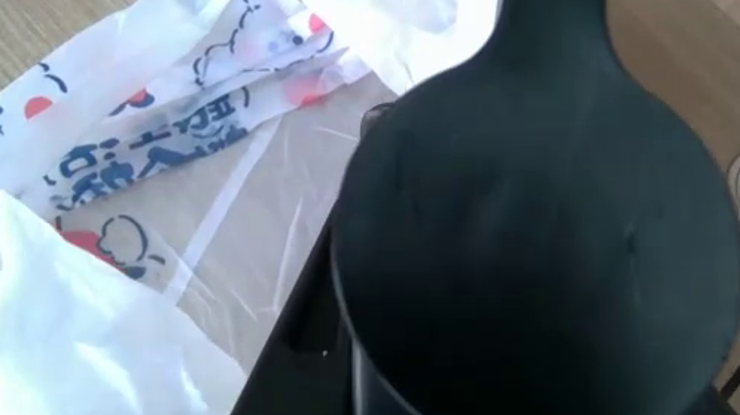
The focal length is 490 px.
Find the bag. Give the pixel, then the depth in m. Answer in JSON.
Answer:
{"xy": [106, 229], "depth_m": 0.255}

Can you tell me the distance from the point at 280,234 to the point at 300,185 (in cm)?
2.8

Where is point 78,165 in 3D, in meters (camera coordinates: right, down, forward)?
(-0.140, -0.020, 0.245)

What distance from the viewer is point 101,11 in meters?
0.29

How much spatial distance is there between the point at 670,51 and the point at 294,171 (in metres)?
0.24

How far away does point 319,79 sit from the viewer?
269 mm

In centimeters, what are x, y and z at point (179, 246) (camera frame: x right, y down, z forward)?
(-9.6, 2.0, 25.4)

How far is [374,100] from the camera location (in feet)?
0.88

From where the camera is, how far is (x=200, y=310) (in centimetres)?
24.7

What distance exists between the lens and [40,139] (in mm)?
204

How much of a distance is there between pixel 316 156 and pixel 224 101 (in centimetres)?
5.8

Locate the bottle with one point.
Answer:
[539,259]

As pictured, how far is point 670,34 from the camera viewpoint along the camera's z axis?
0.29 meters

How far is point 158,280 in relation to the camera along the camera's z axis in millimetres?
250

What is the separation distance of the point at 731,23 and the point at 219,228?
1.080ft

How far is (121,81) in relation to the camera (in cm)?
22.8
